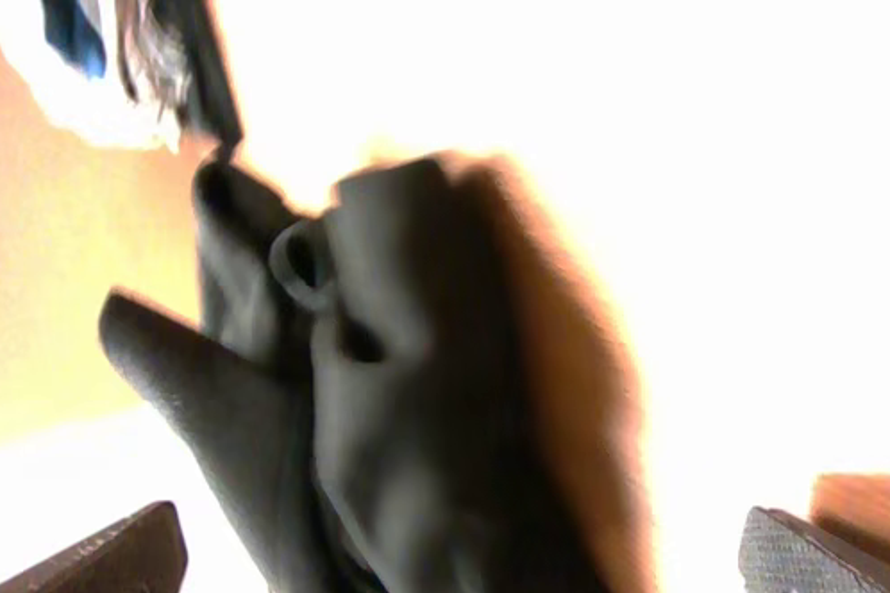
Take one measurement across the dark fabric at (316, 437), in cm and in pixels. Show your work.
True span ≈ 9.6 cm
Edge pixels: (205, 476), (520, 368)
Apparent span = sqrt((520 - 205)^2 + (476 - 368)^2) = 333 px
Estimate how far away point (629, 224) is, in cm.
10.8
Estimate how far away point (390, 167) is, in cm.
14.4
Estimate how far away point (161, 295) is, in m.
0.891
